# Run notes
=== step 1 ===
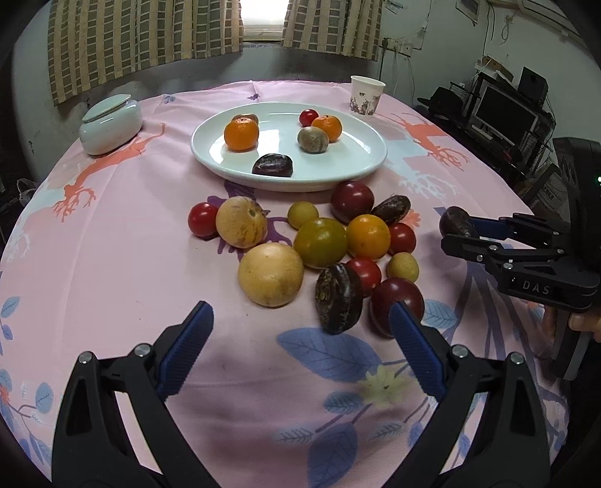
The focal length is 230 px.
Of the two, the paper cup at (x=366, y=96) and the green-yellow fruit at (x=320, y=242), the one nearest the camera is the green-yellow fruit.
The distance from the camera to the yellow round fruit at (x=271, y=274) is 142 millimetres.
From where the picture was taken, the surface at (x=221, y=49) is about 627 millimetres away.
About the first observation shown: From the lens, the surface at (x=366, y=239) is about 171 millimetres away.
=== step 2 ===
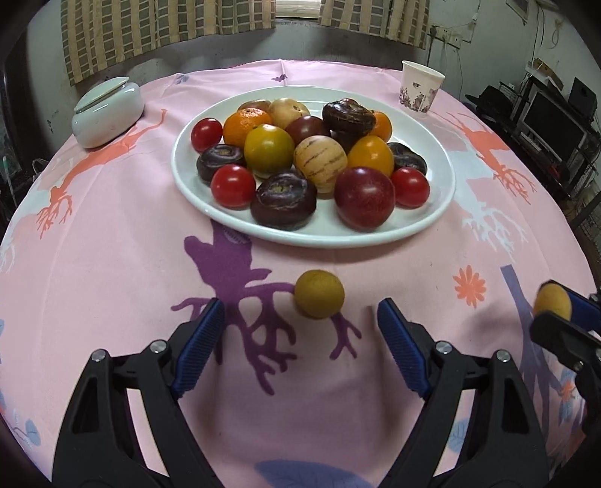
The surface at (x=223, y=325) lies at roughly 118 millimetres from the camera.
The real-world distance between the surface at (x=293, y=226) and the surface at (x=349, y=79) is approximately 379 millimetres.
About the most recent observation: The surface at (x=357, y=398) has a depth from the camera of 98 millimetres.
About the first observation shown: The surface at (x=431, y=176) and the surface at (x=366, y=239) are 212 millimetres apart.
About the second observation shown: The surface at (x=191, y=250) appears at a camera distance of 142 millimetres.
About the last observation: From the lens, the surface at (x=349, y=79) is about 357 millimetres away.
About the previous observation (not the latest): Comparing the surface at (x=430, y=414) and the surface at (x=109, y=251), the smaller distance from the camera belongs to the surface at (x=430, y=414).
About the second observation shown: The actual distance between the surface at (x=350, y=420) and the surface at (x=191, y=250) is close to 142 millimetres.
